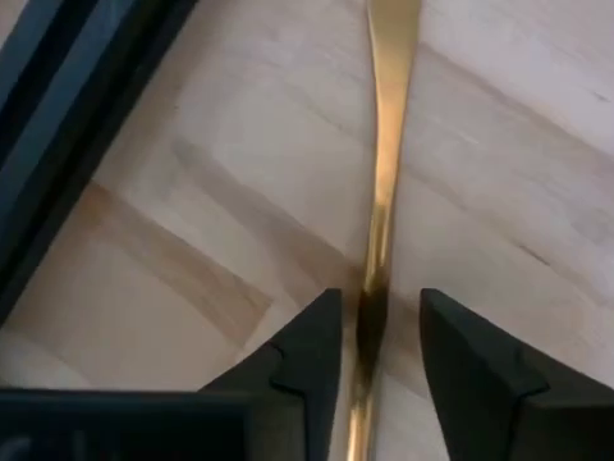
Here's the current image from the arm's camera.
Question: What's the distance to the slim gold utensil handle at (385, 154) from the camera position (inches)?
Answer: around 4.1 inches

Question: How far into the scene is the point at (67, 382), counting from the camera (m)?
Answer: around 0.118 meters

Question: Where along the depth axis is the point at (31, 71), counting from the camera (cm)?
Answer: around 9.6 centimeters

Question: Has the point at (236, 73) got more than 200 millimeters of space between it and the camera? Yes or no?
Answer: no

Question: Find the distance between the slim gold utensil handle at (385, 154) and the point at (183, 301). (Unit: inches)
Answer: around 2.6 inches

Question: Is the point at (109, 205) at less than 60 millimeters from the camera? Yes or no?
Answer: no

